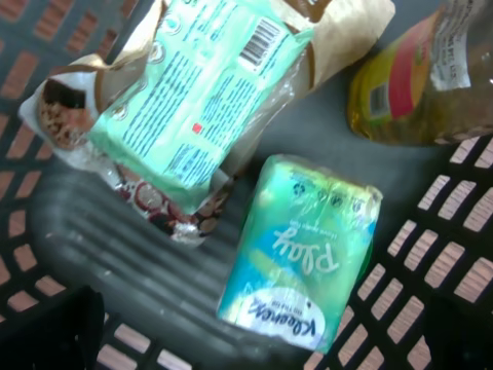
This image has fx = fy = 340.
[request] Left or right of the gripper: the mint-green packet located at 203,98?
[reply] left
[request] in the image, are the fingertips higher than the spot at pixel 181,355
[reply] yes
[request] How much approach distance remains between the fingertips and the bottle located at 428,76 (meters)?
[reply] roughly 0.063 m
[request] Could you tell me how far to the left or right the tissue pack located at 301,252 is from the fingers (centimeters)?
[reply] 1.8 cm right
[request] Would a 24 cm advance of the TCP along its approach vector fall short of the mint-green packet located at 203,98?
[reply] no
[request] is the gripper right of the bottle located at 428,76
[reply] no
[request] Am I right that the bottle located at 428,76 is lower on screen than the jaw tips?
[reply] no
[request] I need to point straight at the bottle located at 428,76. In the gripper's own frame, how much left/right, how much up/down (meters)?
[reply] 0.067 m right, 0.054 m up
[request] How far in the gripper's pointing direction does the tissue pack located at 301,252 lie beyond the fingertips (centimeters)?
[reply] roughly 3.0 cm
